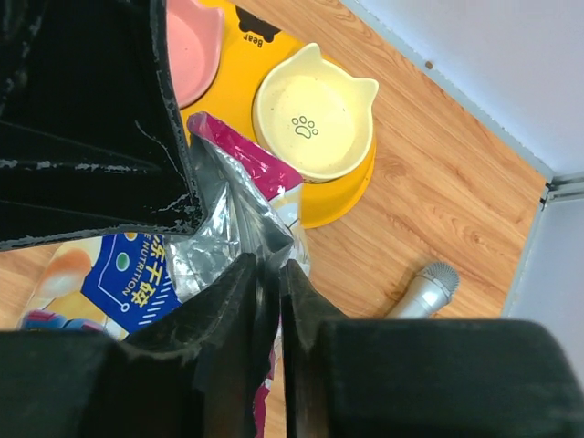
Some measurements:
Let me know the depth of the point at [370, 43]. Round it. 50 centimetres.
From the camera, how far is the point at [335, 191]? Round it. 41 centimetres.
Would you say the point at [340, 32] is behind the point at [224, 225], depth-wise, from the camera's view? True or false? True.
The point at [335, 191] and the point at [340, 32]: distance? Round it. 21 centimetres.
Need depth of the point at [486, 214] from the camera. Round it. 55 centimetres.
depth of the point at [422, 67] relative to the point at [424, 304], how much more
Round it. 10 centimetres.
